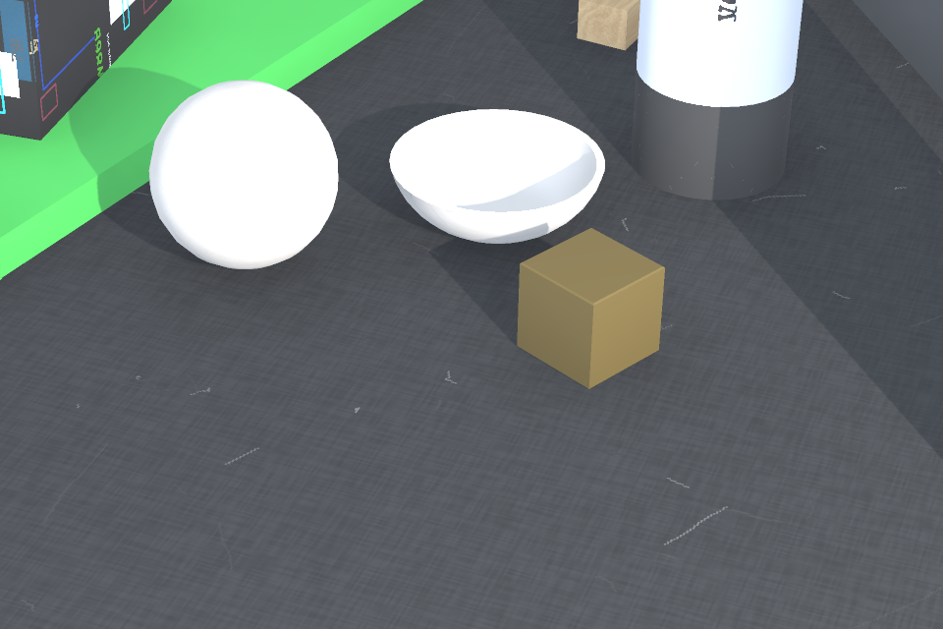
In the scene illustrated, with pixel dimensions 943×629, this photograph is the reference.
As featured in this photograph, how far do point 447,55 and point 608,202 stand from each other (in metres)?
0.14

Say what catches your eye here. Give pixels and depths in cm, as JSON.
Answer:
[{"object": "ball", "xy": [244, 174], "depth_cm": 77.1}]

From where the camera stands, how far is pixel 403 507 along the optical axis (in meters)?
0.70

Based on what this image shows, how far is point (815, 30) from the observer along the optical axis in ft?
3.22

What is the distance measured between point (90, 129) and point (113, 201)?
34 mm

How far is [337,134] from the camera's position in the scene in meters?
0.90

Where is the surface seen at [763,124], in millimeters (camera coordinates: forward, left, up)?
(848, -109, 71)

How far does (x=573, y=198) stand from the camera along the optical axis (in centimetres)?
81.2

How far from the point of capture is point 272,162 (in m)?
0.77

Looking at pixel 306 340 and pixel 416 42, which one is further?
pixel 416 42

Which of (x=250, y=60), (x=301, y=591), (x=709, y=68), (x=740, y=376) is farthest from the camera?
(x=250, y=60)

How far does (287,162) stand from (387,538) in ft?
0.50

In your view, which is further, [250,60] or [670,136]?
[250,60]

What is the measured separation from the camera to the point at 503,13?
99.1cm

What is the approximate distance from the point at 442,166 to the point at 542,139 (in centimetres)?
4.0

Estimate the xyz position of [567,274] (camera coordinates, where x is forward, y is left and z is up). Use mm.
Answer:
(751, -32, 13)

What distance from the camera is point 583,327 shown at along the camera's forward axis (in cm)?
74.5

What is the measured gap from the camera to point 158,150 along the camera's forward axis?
0.79m
